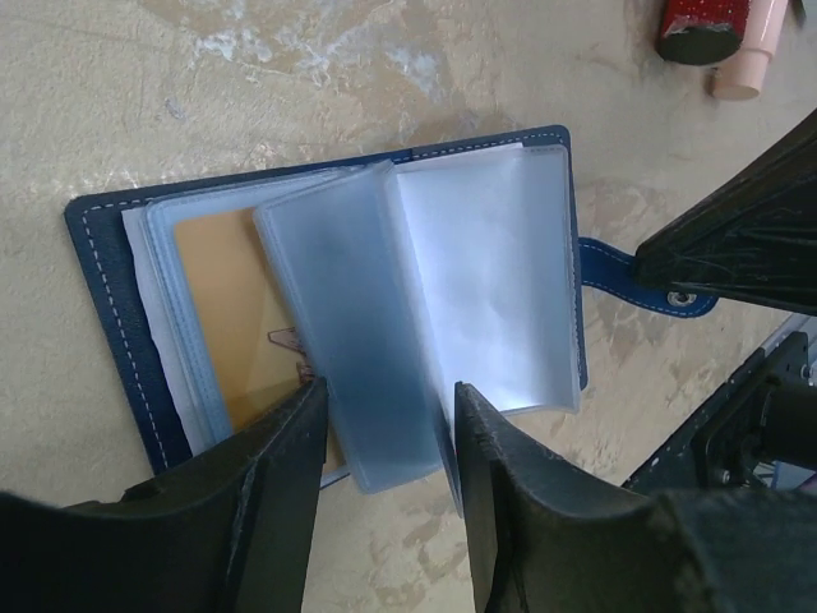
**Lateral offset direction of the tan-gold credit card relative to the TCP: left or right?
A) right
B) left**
B)

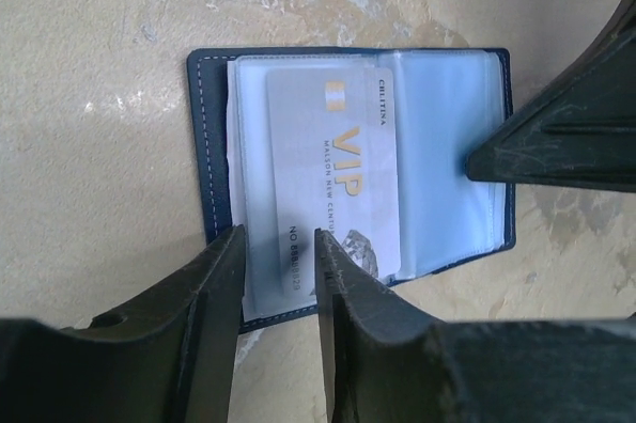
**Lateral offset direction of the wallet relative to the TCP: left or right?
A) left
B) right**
B)

